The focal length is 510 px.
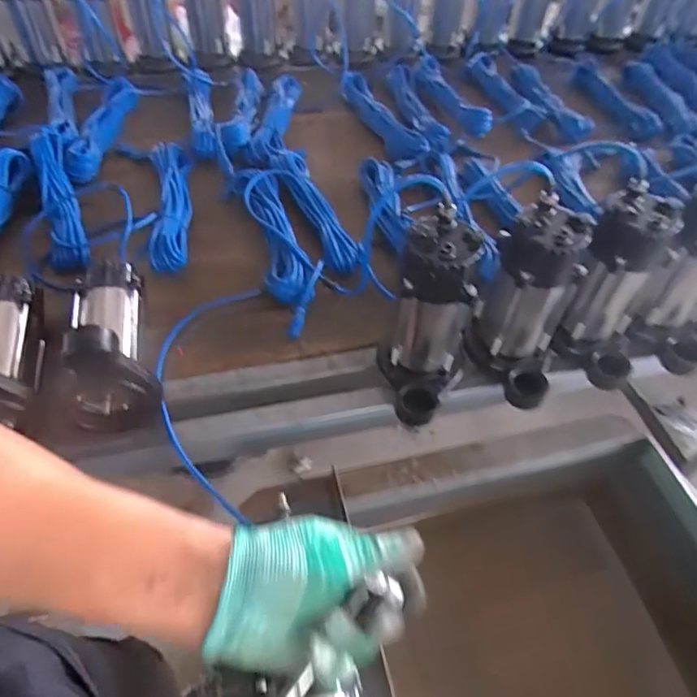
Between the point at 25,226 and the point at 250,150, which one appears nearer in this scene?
the point at 25,226

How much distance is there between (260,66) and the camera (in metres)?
1.341

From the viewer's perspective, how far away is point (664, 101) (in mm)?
1254

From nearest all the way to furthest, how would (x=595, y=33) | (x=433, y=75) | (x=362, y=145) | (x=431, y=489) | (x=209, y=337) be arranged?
(x=431, y=489), (x=209, y=337), (x=362, y=145), (x=433, y=75), (x=595, y=33)

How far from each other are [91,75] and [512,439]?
47.65 inches

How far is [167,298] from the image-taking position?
0.875 m

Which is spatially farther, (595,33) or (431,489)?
(595,33)

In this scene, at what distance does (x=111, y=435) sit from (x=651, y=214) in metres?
0.713

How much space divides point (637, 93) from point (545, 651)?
49.51 inches

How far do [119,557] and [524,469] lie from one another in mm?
527

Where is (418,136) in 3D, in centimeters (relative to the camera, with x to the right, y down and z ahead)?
(14.6, -44.0, 106.5)

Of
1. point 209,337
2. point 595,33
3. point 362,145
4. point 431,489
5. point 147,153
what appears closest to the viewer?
point 431,489

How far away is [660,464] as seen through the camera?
0.681 meters

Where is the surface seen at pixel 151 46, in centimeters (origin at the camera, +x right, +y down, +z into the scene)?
(-47.7, -73.1, 124.0)

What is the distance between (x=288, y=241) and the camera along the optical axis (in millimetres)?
815

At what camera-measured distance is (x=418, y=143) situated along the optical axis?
41.34 inches

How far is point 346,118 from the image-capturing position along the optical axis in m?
1.148

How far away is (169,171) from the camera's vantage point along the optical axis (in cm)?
92.1

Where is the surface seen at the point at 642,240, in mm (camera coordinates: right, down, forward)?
(359, -132, 626)

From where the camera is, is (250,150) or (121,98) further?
(121,98)

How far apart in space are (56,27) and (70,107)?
0.184 meters

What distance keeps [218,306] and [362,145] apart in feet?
1.858

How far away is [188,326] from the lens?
777 millimetres
